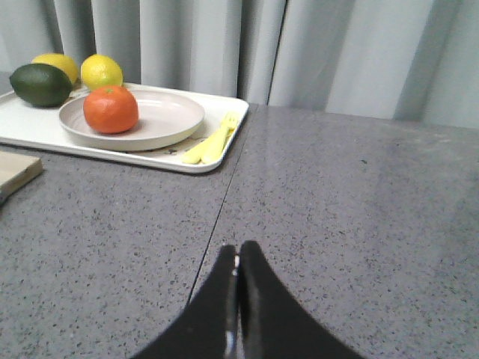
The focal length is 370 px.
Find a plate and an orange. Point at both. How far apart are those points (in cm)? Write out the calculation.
Plate: at (170, 116), depth: about 59.7 cm
Orange: at (110, 106), depth: about 48.2 cm
Offset in the image plane: about 5.7 cm
Depth offset = 59.7 - 48.2 = 11.5 cm
Straight-line distance = sqrt(offset in the image plane^2 + depth offset^2) = sqrt(5.7^2 + 11.5^2) = 12.8 cm
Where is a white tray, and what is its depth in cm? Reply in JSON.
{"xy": [27, 126], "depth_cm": 52.5}
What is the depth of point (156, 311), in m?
0.269
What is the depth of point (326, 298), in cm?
29.1
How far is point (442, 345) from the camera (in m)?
0.261
